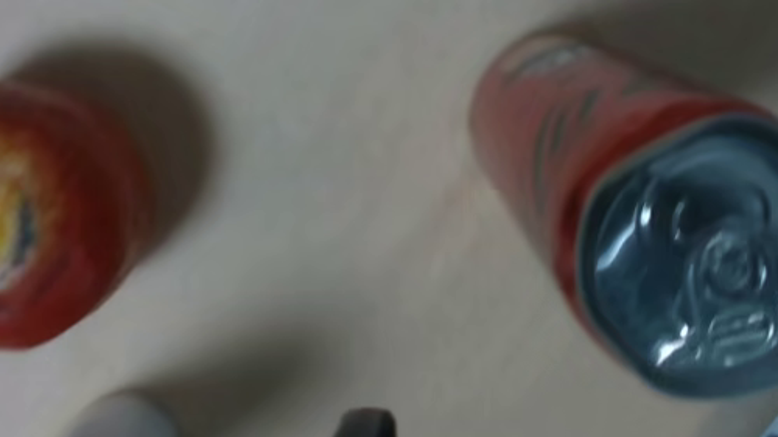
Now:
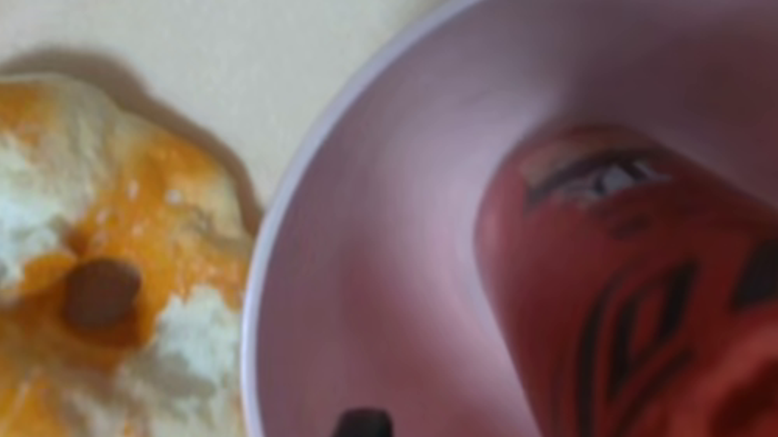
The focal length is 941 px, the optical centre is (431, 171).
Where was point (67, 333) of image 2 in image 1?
out of view
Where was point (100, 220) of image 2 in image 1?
out of view
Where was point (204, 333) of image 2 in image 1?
out of view
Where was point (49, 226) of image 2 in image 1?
out of view
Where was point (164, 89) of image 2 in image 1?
out of view
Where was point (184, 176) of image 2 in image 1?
out of view
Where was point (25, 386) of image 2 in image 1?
out of view
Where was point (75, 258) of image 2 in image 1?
out of view
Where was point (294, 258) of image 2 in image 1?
out of view
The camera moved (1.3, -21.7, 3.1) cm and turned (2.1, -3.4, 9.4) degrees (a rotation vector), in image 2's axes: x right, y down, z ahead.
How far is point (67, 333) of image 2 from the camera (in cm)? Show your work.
Match in image 1: out of view, so can't triangulate
Depth ≈ 21.2 cm
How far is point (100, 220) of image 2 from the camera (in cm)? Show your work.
Match in image 1: out of view, so can't triangulate
Depth ≈ 21.2 cm
